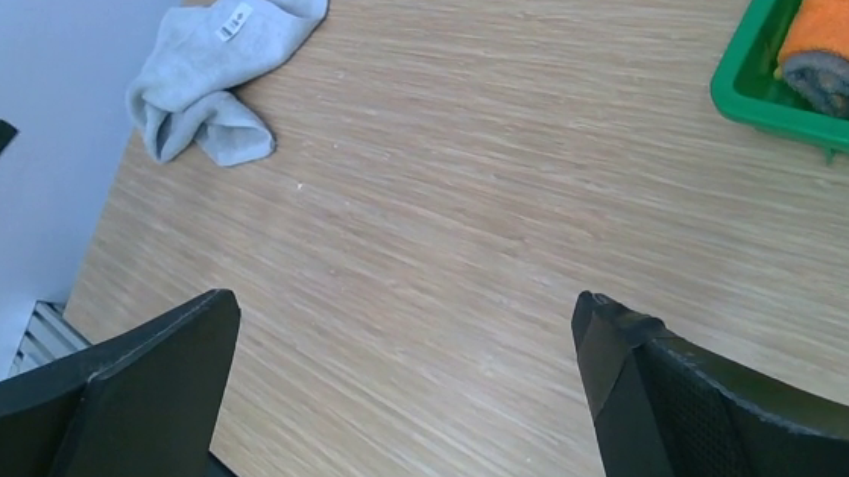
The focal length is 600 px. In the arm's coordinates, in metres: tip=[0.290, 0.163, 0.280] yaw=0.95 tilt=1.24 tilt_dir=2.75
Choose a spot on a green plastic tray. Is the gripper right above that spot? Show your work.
Green plastic tray: at (748, 94)
Going straight down, the gripper lands at: (649, 369)
Error right in the image ≈ 0.077 m
Error up in the image ≈ 0.141 m
Image right, in the arm's axes = (cos(yaw), sin(yaw)) = (cos(0.95), sin(0.95)) = (0.582, 0.813)
Image up, in the arm's axes = (-sin(yaw), cos(yaw)) = (-0.813, 0.582)
Move = error right * image right + error up * image up = 0.077 * (0.582, 0.813) + 0.141 * (-0.813, 0.582) = (-0.070, 0.145) m
Target = tip + move = (0.290, 0.163) + (-0.070, 0.145) = (0.220, 0.308) m
Distance to move = sqrt((-0.070)^2 + 0.145^2) = 0.161 m
Lined up (within 0.02 m)? 0.161 >= 0.02, so no
